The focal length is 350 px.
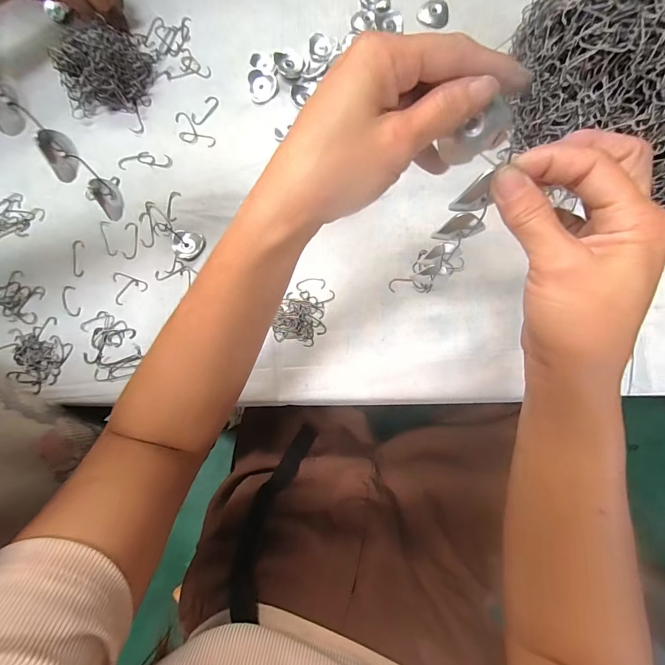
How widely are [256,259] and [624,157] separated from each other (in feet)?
0.610

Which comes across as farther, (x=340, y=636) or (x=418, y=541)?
(x=418, y=541)

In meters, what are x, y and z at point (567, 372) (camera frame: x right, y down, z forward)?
(0.113, 0.019, 0.169)

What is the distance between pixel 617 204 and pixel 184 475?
30.0 cm

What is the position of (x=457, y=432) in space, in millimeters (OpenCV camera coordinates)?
(183, 147, 515)

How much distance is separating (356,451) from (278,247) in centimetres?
36.9

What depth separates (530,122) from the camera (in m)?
0.371

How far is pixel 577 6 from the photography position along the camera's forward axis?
12.60 inches

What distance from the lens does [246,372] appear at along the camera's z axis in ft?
0.807

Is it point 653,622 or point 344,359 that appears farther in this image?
point 653,622

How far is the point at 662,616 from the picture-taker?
1.043 metres

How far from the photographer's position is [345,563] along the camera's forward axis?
0.345 meters

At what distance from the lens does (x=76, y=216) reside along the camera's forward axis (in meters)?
0.412

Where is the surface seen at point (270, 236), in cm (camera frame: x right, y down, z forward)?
(-2.9, -4.6, 16.7)

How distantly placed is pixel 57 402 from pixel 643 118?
63.9cm

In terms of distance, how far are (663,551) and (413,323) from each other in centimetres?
132.8

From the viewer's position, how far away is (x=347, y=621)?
1.015ft

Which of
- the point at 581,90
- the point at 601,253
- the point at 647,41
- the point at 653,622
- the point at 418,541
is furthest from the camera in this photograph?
the point at 653,622

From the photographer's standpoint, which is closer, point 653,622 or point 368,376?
point 368,376

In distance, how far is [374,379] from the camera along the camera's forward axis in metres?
0.382

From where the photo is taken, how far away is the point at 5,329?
1.325 feet

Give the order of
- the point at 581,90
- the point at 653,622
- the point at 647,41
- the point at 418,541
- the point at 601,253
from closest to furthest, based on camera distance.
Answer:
the point at 601,253
the point at 647,41
the point at 581,90
the point at 418,541
the point at 653,622

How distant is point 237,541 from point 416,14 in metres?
0.639
